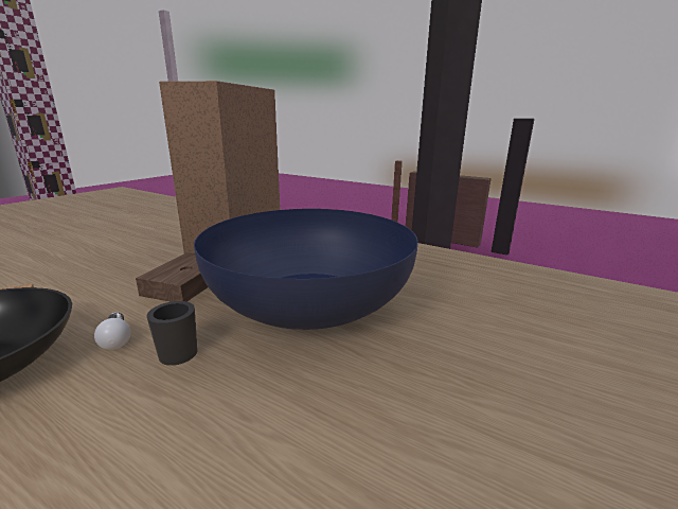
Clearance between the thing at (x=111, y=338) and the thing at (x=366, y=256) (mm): 78
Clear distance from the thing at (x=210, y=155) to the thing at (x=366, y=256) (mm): 29
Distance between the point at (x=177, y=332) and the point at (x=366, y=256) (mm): 264
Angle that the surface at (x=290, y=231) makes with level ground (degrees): 70
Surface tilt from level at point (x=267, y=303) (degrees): 75
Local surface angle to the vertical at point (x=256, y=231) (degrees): 14
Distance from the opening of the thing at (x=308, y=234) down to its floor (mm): 79
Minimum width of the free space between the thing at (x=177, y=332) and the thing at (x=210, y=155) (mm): 186
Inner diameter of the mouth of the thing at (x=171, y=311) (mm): 29
